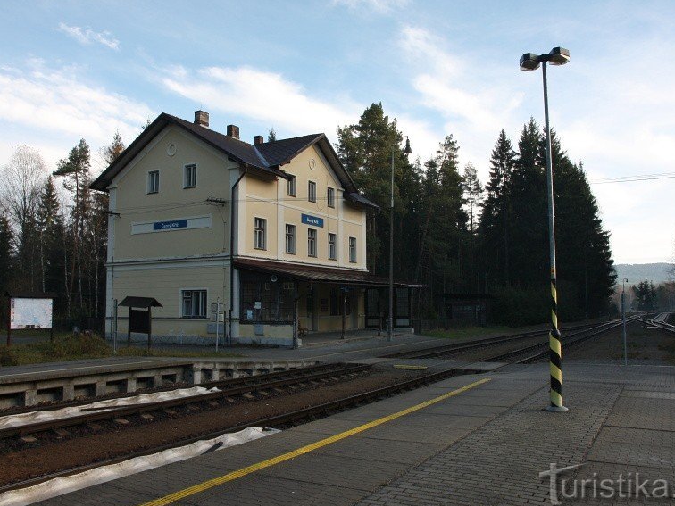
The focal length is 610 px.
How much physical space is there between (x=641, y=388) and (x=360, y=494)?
982 centimetres

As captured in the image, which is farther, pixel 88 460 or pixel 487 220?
pixel 487 220

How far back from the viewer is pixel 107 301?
3402 cm

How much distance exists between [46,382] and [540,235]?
196 ft

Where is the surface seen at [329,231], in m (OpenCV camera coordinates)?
(-0.44, -1.26, 36.24)

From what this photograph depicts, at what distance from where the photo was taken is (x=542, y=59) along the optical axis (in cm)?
1088

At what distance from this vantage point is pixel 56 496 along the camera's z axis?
18.5 ft

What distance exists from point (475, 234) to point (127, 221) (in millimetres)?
51054

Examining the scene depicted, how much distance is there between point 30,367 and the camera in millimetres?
16806

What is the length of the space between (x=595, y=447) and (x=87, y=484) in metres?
5.79

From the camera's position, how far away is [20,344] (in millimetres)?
25184

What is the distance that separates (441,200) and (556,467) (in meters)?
49.0

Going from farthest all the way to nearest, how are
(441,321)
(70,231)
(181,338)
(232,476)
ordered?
(70,231) → (441,321) → (181,338) → (232,476)

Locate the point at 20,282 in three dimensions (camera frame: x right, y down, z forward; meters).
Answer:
(-25.30, 2.37, 49.42)

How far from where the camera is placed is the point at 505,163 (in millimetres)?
70337

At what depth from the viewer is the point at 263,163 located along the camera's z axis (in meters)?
32.7

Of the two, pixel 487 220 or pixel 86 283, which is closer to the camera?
pixel 86 283

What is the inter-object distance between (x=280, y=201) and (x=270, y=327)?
775cm

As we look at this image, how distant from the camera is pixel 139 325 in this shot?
963 inches

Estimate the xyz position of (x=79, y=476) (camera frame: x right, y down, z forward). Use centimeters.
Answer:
(-260, 226, 618)

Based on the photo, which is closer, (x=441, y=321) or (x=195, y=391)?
(x=195, y=391)

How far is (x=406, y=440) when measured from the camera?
8.00 m

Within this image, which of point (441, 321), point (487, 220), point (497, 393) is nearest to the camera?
point (497, 393)
